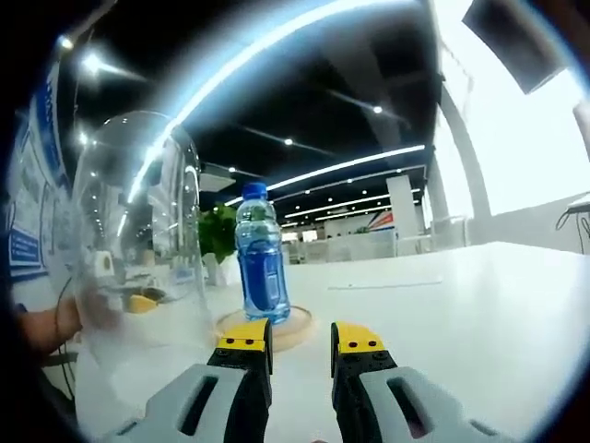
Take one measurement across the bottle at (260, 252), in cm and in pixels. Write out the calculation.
Physical size ≈ 6.1 cm
Edge pixels: (238, 256), (281, 250)
Size in pixels = √((281 − 238)² + (256 − 250)²) = 43 px
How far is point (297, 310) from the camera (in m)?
0.310
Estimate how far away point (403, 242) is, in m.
2.946
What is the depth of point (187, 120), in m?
2.254
